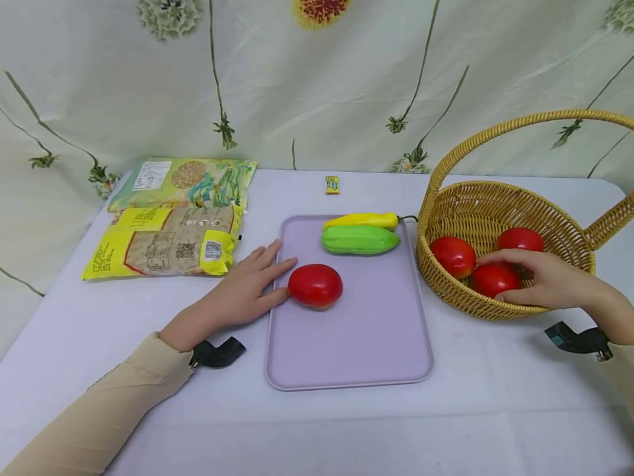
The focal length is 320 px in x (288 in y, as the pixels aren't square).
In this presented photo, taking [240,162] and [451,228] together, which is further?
[240,162]

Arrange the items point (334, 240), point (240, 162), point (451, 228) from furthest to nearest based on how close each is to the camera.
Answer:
1. point (240, 162)
2. point (451, 228)
3. point (334, 240)

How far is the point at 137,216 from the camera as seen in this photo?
543 millimetres

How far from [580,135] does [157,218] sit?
2.463 ft

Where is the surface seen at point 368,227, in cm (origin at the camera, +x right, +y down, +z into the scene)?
(8.2, -1.9, 50.5)

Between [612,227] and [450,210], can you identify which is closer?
[612,227]

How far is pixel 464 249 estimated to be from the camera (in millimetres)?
443

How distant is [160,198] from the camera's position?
0.597 metres

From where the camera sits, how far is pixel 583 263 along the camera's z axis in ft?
1.346

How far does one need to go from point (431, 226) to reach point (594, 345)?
29.0 centimetres

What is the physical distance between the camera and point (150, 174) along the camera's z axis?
626 mm

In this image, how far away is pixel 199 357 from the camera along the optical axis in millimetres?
402

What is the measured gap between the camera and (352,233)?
0.494 metres

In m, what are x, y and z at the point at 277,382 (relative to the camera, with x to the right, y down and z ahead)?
(-0.047, 0.199, 0.407)

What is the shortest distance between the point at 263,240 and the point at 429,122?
35.8cm

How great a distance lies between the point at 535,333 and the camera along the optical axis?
0.419 metres

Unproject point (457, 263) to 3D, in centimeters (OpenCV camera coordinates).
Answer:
(20.0, 4.1, 43.3)

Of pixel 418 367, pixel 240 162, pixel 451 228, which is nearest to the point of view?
pixel 418 367

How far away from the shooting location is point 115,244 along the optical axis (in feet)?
1.679

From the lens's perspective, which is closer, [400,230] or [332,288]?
[332,288]

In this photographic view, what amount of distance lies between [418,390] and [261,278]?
0.262 m

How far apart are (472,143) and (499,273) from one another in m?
0.209

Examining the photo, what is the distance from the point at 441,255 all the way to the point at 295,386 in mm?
275
